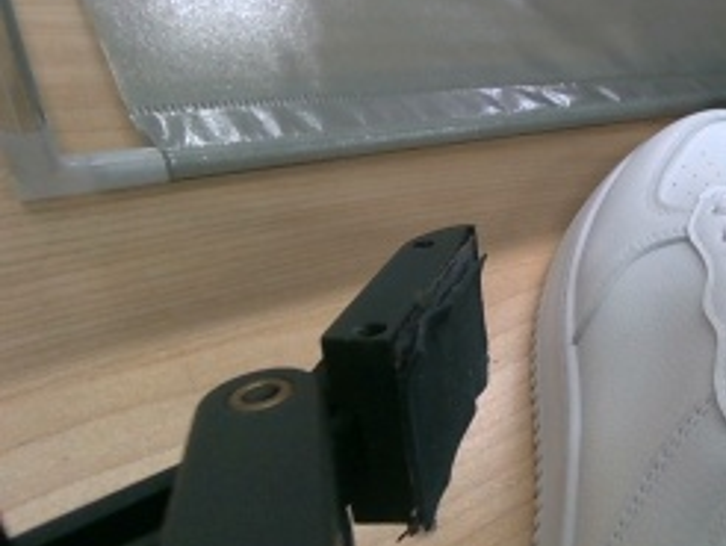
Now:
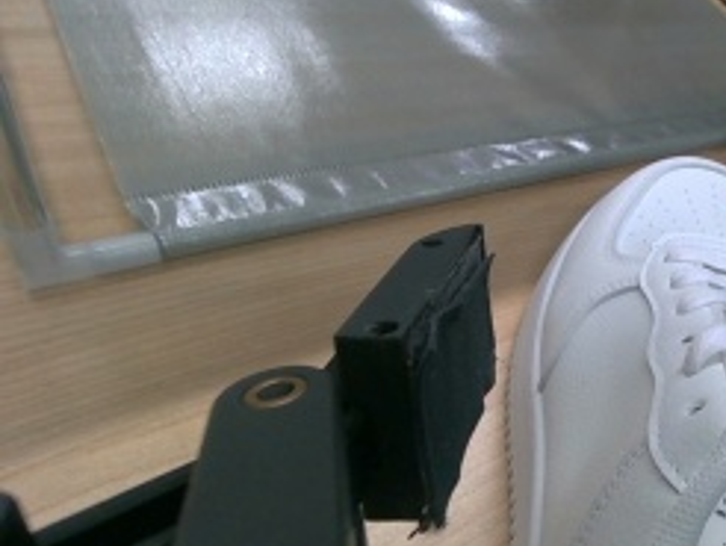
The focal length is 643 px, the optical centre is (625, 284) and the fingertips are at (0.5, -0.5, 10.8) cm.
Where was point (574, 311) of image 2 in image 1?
[613, 261]
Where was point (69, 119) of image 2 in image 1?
[67, 21]
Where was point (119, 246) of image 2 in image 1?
[123, 161]
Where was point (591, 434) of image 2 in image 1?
[640, 389]
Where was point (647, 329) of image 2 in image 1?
[701, 281]
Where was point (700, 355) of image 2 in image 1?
out of view
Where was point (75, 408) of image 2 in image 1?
[74, 332]
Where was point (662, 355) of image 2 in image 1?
[721, 308]
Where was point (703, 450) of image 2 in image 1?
out of view
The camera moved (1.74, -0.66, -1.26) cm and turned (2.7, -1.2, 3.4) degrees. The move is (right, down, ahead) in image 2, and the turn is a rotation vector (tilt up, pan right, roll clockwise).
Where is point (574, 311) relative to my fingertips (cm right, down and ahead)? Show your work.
Same point in image 1: (613, 261)
Lens distortion: small
Without the rotation = (613, 261) rotated by (-2.7, 1.2, -3.4) degrees = (626, 292)
Disparity in x = 626 - 574 = 52 px
Pixels from centre = 626 - 625 = 1 px
Depth = (focal length * move right - pixels from centre * move ahead) / disparity = (643 * 1.74 - 1 * (-1.26)) / 52 = (1118.82 - (-1.26)) / 52 = 1120.08 / 52 = 21.5 cm
Right of the camera = (x - centre x) * depth / focal length = (574 - 625) * 21.5 / 643 = -1.7 cm
Down from the camera = (y - centre y) * depth / focal length = (311 - 284) * 21.5 / 643 = 0.9 cm
From the fingertips = (right, down, depth) - fingertips = (-1.7, 0.9, 21.5) - (0.5, -0.5, 10.8) = (-2.2, 1.4, 10.7) cm
Between the fingers? no
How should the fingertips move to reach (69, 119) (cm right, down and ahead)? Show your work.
Same point in image 1: (67, 21)
Lens distortion: small
Without the rotation = (67, 21) rotated by (-2.7, 1.2, -3.4) degrees = (86, 92)
Disparity in y = 92 - 119 = -27 px
Pixels from centre = 92 - 284 = -192 px
Depth = (focal length * move down - pixels from centre * move ahead) / disparity = (643 * (-0.66) - (-192) * (-1.26)) / (-27) = (-424.38 - 241.92) / (-27) = -666.3 / (-27) = 24.7 cm
Right of the camera ~ -21.6 cm
Down from the camera ~ -6.4 cm
From the fingertips = (right, down, depth) - fingertips = (-21.6, -6.4, 24.7) - (0.5, -0.5, 10.8) = (-22.1, -5.9, 13.9) cm
Between the fingers? no
